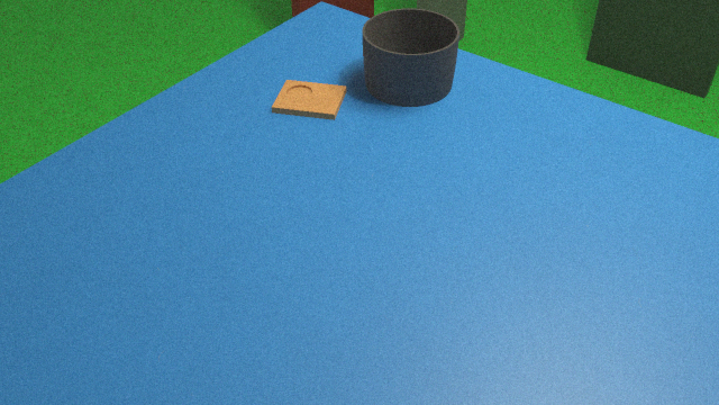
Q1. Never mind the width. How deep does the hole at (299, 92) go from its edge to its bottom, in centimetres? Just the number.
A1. 0.4

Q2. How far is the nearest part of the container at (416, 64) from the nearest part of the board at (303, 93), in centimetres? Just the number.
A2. 2.8

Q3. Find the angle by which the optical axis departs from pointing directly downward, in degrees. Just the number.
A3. 49

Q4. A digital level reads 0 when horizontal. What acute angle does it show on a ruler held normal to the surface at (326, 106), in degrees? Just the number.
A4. 90

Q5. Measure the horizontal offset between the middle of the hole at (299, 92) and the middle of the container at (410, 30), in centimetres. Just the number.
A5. 15.5

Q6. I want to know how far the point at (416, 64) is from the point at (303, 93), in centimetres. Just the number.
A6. 16.4

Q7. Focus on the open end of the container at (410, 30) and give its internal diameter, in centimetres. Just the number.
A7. 12.3

